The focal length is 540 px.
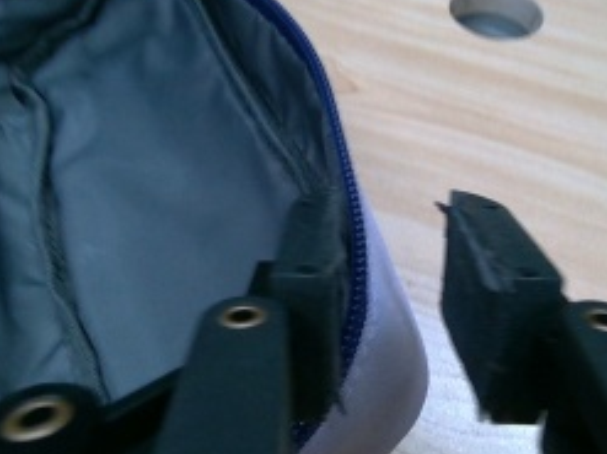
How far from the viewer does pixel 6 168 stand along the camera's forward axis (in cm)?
20.7

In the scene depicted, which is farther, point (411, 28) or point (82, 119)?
point (411, 28)

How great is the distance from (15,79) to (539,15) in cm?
25.3

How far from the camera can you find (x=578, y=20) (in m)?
0.268

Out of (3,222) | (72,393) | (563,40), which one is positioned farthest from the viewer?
(563,40)

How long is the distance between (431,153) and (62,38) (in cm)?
15.8

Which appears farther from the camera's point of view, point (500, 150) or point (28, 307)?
point (500, 150)

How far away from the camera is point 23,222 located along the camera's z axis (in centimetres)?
19.3

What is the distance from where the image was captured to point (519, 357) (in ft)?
0.247

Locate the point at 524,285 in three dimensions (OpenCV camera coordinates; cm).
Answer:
(3.1, 0.8, 7.1)

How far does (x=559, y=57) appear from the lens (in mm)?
253

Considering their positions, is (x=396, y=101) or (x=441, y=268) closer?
(x=441, y=268)

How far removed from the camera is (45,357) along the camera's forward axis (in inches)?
6.34

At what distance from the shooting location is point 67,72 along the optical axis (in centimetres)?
22.1

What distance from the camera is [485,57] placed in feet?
0.833

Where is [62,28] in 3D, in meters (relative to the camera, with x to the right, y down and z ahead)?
(-0.097, -0.081, 0.223)

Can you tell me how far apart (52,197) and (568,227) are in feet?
0.626

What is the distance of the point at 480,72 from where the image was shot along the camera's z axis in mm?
248

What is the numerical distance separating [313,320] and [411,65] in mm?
205

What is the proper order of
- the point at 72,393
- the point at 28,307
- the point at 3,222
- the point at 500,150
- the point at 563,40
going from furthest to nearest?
the point at 563,40
the point at 500,150
the point at 3,222
the point at 28,307
the point at 72,393

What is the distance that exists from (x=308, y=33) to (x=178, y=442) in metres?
0.246

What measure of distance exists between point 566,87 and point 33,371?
0.242 m

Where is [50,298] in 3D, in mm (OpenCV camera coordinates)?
(-79, 22, 174)
